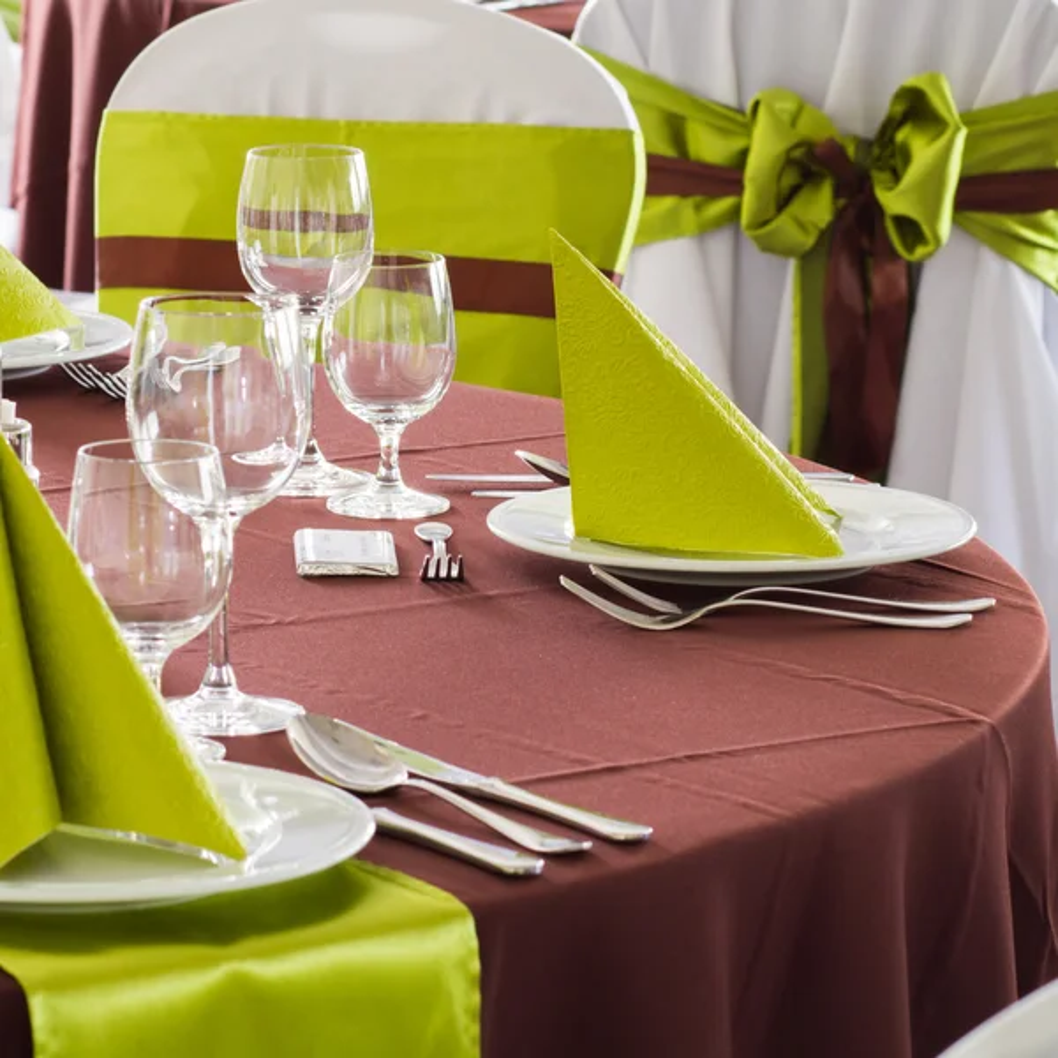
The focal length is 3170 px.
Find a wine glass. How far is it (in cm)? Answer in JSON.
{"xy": [249, 429], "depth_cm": 142.7}
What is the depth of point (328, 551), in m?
1.612
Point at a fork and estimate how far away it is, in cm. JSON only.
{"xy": [743, 602], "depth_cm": 153.6}
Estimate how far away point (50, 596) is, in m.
1.245
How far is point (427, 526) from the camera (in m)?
1.681
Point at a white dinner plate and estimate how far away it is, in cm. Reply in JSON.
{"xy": [859, 538], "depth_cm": 163.5}
